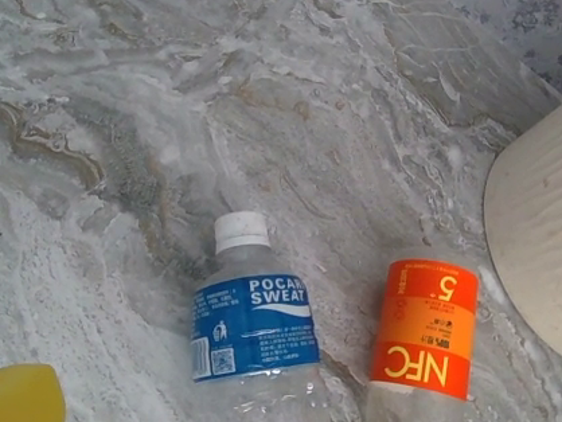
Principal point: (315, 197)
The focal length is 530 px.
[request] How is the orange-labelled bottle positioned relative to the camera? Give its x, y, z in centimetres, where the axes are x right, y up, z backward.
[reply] [6.0, -9.3, -29.8]
